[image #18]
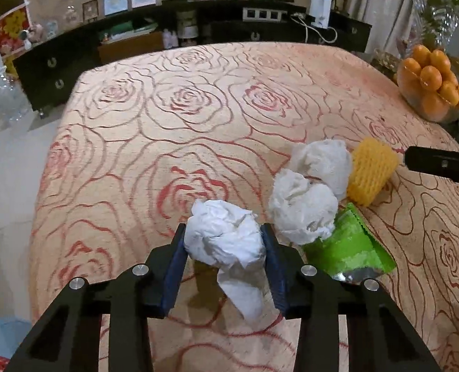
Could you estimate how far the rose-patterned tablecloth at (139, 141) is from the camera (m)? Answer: Roughly 0.194 m
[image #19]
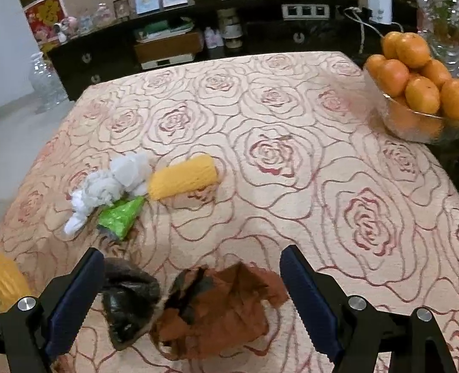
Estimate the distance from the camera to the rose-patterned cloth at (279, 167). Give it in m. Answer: Roughly 0.303 m
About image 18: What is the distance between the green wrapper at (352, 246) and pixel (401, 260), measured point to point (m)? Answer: Roughly 0.070 m
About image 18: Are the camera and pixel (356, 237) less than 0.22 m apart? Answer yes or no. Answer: Yes
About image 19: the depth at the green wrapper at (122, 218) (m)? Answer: Roughly 0.251 m
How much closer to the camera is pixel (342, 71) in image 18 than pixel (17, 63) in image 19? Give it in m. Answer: 1.114 m
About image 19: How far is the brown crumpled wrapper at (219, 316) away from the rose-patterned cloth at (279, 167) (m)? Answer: Roughly 0.193 m
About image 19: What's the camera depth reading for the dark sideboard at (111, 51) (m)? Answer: Roughly 1.154 m
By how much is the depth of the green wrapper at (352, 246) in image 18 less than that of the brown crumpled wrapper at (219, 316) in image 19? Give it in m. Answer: 0.038 m
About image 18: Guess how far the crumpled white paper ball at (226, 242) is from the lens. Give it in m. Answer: Roughly 0.100 m
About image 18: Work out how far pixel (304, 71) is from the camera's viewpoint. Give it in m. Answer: Roughly 0.320 m
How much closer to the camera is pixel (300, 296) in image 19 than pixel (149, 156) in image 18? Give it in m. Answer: 0.086 m
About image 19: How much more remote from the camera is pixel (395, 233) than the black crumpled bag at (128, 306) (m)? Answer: Roughly 0.054 m
